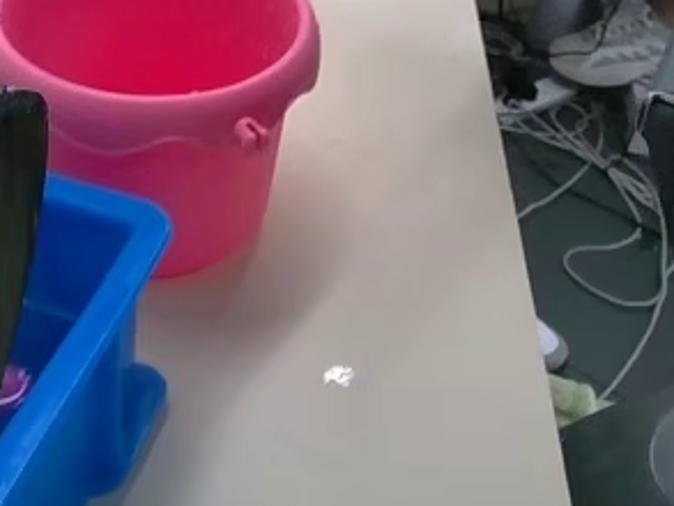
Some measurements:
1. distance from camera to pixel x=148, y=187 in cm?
Approx. 27.4 centimeters
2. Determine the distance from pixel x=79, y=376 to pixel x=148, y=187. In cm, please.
Approx. 8.7 centimeters
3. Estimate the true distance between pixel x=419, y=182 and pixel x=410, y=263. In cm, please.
Approx. 4.6 centimeters
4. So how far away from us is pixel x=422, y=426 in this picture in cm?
Approx. 28.8 centimeters
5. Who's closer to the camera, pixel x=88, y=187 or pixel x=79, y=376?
Pixel x=79, y=376
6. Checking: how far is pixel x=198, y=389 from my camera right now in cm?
Approx. 29.0 centimeters
